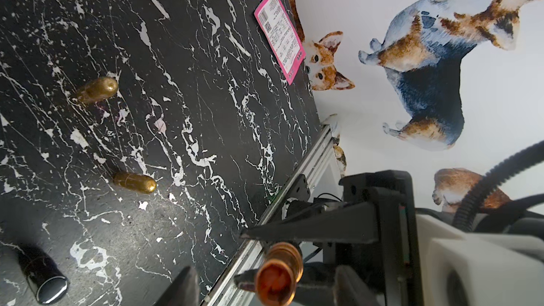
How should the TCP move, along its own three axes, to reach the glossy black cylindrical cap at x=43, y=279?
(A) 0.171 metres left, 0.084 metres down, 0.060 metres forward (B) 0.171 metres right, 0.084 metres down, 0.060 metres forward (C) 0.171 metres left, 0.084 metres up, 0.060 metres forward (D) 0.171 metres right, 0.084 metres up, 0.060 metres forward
(A) 0.171 metres left, 0.084 metres down, 0.060 metres forward
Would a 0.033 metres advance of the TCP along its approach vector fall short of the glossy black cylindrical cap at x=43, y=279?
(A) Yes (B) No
(A) Yes
